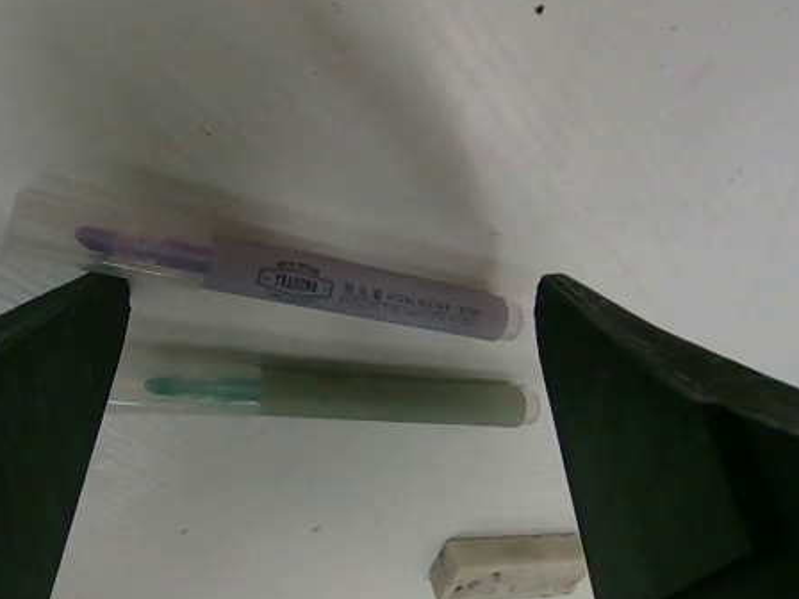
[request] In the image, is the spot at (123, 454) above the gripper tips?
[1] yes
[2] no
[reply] [2]
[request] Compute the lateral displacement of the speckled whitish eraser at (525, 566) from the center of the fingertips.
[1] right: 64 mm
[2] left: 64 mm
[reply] [1]
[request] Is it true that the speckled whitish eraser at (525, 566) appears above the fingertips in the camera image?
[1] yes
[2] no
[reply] [2]
